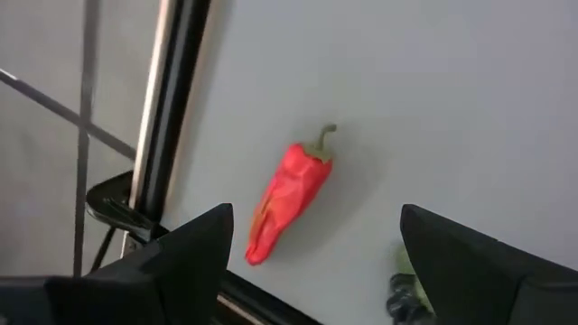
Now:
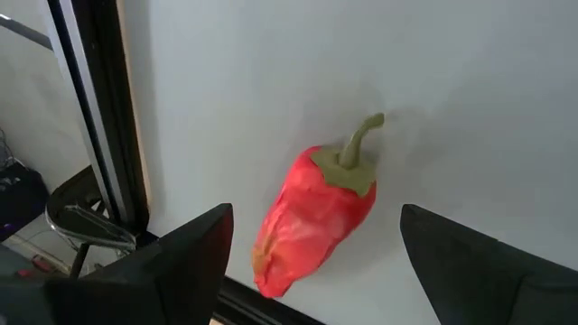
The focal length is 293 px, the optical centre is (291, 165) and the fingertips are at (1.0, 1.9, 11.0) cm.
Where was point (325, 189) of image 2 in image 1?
[304, 157]
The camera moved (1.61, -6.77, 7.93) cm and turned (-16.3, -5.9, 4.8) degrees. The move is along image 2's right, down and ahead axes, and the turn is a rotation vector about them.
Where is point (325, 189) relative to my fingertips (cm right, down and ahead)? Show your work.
In image 1: (304, 157)
Lens distortion: small
Without the rotation = (304, 157) rotated by (16.3, 5.9, -4.8) degrees = (332, 68)
Parallax in y = 68 - 189 = -121 px
Pixels from centre = 68 - 165 = -97 px
Depth = (focal length · move down - pixels from centre · move ahead) / parallax = (293 · (-6.77) - (-97) · 7.93) / (-121) = (-1983.61 - (-769.21)) / (-121) = -1214.4 / (-121) = 10.0 cm
Right of the camera = (x - centre x) · depth / focal length = (325 - 291) · 10.0 / 293 = 1.2 cm
Down from the camera = (y - centre y) · depth / focal length = (189 - 165) · 10.0 / 293 = 0.8 cm
Offset = (right, down, depth) - fingertips = (1.2, 0.8, 10.0) - (1.0, 1.9, 11.0) = (0.2, -1.1, -1.0) cm
Between the fingers? maybe
